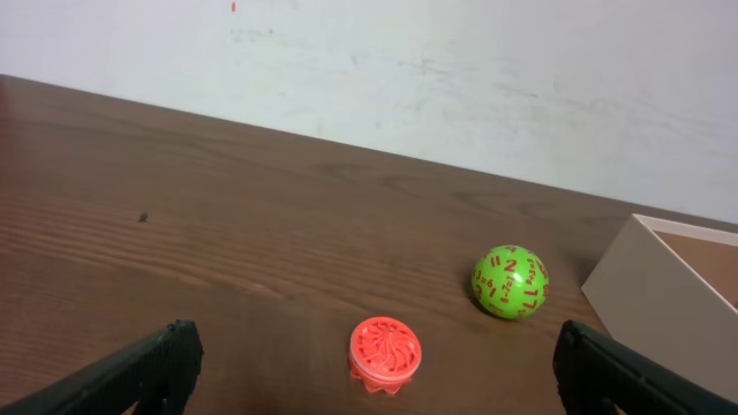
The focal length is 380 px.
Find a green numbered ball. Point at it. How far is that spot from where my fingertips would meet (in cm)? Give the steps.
Where the fingertips would meet: at (368, 341), depth ≈ 9.5 cm
Green numbered ball: at (511, 276), depth ≈ 31.6 cm
Forward = object depth - fingertip depth = 31.6 - 9.5 = 22.1 cm
Right of the fingertips ≈ 11.9 cm
Down from the fingertips ≈ 2.3 cm
Distance = sqrt(forward^2 + right^2 + down^2) = sqrt(22.1^2 + 11.9^2 + 2.3^2) = 25.2 cm
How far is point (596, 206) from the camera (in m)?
0.616
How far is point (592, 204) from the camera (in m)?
0.616
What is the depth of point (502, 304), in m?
0.322
